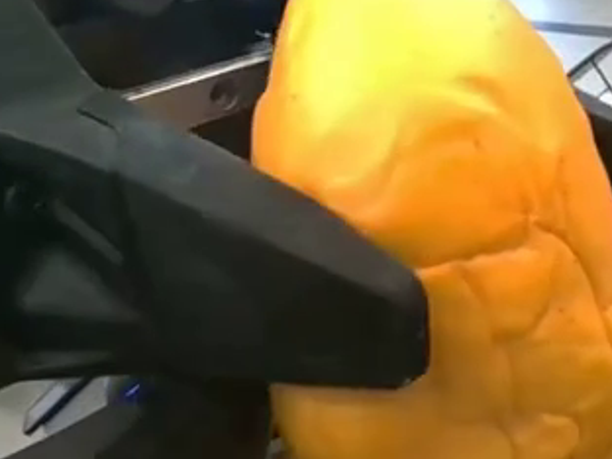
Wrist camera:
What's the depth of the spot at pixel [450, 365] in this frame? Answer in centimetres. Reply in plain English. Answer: The spot at pixel [450, 365] appears at a camera distance of 6.7 centimeters.
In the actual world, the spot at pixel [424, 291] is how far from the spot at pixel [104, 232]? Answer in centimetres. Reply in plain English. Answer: Measured in 3D, the distance from the spot at pixel [424, 291] to the spot at pixel [104, 232] is 3.9 centimeters.
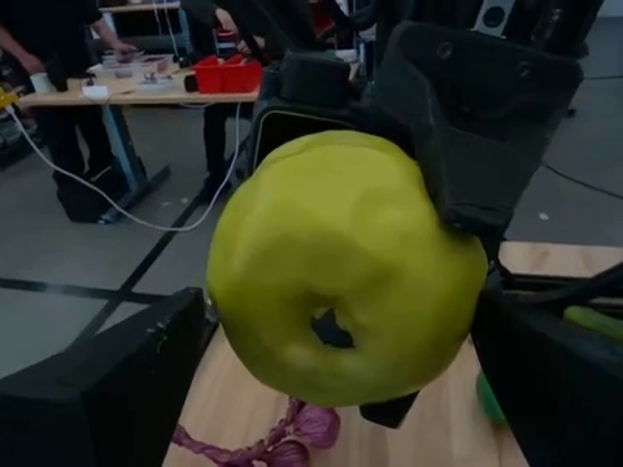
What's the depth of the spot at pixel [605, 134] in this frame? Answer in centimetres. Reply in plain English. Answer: The spot at pixel [605, 134] appears at a camera distance of 326.8 centimeters.
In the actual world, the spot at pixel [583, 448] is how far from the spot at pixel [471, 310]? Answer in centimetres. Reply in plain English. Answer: Measured in 3D, the distance from the spot at pixel [583, 448] to the spot at pixel [471, 310] is 3.3 centimeters.
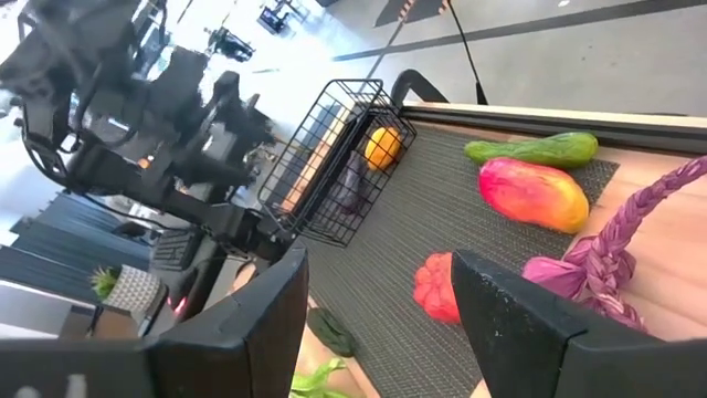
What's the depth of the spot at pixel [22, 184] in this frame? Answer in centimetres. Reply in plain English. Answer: The spot at pixel [22, 184] appears at a camera distance of 383.0 centimeters.
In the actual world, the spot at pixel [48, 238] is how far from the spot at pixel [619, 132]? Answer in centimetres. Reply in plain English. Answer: Measured in 3D, the distance from the spot at pixel [48, 238] to the spot at pixel [619, 132] is 499.8 centimeters.
